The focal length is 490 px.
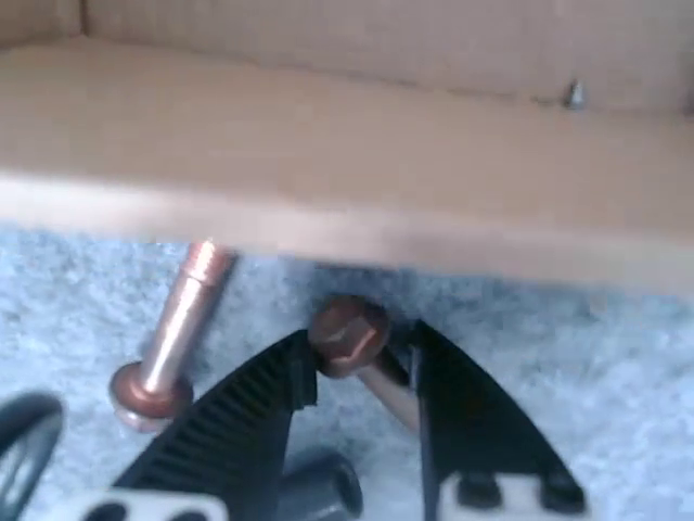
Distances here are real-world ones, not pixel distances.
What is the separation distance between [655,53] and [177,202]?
0.313ft

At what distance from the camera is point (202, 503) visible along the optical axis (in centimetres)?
7.4

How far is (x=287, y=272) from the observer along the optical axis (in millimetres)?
117

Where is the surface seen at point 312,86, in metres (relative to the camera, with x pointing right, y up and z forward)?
(-0.005, 0.029, 0.083)

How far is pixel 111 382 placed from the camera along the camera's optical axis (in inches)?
4.76

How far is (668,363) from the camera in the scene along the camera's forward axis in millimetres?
126

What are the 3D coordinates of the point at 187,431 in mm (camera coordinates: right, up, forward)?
(-30, -32, 92)

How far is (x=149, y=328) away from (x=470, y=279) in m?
0.082

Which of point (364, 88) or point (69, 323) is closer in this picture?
point (364, 88)

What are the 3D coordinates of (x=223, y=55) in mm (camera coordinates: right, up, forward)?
(-23, 39, 94)

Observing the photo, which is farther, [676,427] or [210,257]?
[676,427]

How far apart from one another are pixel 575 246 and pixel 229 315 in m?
0.094

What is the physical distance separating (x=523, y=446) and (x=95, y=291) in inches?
4.02

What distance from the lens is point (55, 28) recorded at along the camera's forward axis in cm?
8.6

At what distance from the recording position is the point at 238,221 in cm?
4.2

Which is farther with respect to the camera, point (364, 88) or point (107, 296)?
point (107, 296)

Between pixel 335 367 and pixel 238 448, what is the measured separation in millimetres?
26

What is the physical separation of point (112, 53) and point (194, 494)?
0.074 meters

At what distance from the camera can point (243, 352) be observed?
0.129 m

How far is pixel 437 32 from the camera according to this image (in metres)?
0.092

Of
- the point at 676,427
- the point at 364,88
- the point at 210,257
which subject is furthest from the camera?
the point at 676,427

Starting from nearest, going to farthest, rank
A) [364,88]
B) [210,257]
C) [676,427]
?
[364,88] < [210,257] < [676,427]

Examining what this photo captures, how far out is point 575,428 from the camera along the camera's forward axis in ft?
0.451
